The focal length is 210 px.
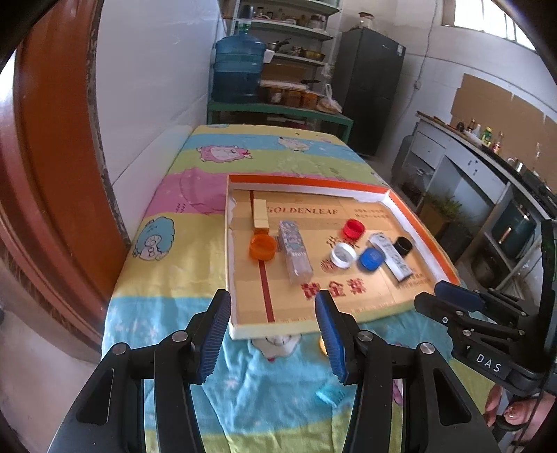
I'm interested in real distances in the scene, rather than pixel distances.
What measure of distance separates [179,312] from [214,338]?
11.3 centimetres

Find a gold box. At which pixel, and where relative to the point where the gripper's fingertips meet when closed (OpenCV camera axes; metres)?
[260, 217], offset (-0.017, -0.060, 0.130)

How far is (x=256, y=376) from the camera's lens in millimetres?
147

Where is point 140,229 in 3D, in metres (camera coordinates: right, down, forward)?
(-0.176, -0.012, 0.245)

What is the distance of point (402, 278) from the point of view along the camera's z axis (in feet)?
0.778

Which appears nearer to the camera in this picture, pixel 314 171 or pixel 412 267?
pixel 412 267

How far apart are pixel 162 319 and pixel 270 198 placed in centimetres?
22.7

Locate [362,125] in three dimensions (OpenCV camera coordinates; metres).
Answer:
(0.945, -1.216, 1.937)

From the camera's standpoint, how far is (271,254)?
0.764 feet

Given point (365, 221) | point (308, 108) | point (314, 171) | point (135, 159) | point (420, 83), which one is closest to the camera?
point (135, 159)

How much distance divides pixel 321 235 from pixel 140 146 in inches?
11.05

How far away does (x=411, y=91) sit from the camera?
154.8 cm

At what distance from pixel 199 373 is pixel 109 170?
217 mm

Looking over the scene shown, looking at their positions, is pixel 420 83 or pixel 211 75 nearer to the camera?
pixel 211 75

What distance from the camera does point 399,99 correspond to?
1.734 m

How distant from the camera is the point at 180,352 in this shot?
6.6 centimetres

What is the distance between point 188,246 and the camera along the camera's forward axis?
23.5cm

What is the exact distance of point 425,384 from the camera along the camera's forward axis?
0.146 feet
